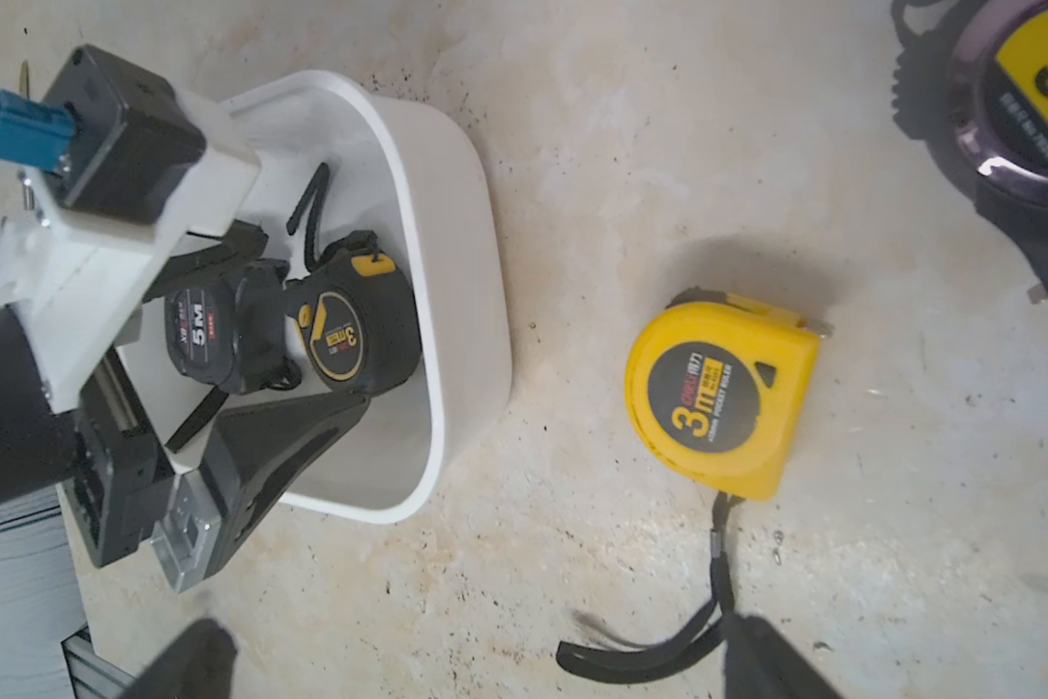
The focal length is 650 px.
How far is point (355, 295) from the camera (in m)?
0.287
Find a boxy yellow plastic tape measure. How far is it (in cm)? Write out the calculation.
Pixel: (722, 359)
Opposite edges: (687, 476), (741, 298)
Span in pixels = √((741 − 687)² + (476 − 298)²) = 186 px
Actual span ≈ 5.8 cm
Distance = focal length × actual span ÷ span in pixels = 650 × 5.8 ÷ 186 = 20.3 cm
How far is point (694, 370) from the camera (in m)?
0.210
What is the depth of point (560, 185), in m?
0.256
